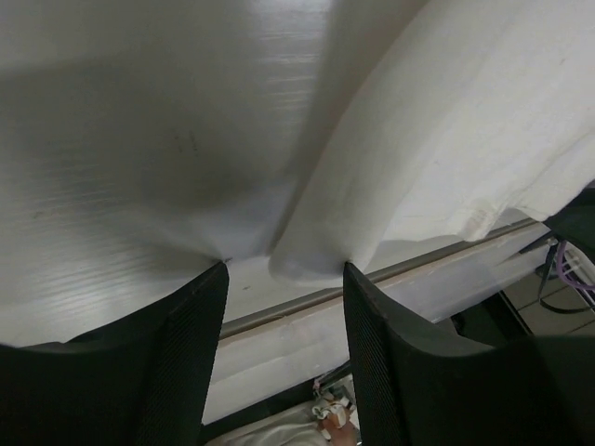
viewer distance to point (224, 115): 82 mm
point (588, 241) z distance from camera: 241 mm
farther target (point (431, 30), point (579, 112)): point (579, 112)
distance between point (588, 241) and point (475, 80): 202 mm
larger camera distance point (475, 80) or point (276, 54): point (475, 80)
